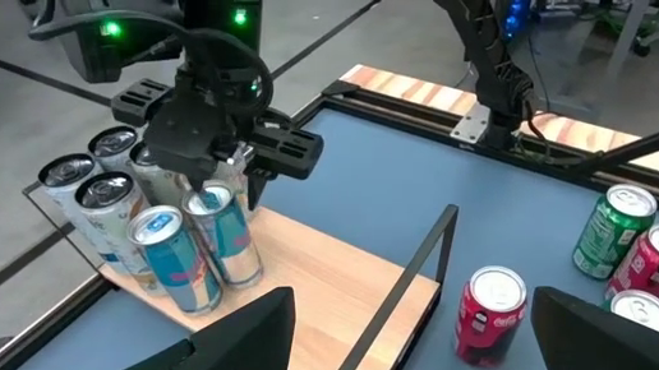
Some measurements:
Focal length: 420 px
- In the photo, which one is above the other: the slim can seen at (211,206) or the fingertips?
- In the photo, the slim can seen at (211,206) is above the fingertips.
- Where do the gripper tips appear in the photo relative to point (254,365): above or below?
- The gripper tips appear above point (254,365) in the photo.
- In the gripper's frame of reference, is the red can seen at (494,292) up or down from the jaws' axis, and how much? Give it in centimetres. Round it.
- Shift 14 cm down.
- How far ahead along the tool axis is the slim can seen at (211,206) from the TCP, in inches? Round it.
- 13 in along the approach axis.
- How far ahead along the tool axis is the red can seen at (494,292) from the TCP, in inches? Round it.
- 11 in along the approach axis.
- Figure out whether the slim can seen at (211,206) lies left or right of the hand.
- I'm going with left.
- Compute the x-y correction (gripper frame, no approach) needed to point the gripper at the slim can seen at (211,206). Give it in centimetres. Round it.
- It's 18 cm left and 6 cm down in the gripper's frame.
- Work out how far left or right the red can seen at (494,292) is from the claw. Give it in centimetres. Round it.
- Best guess: 11 cm right.
